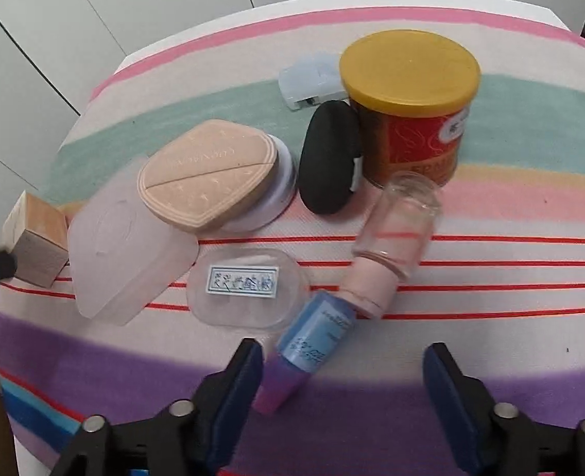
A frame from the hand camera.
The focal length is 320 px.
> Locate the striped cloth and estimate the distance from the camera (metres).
(546, 207), 0.117 m
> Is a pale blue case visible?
yep
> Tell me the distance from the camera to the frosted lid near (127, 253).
0.163 m
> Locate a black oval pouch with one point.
(330, 157)
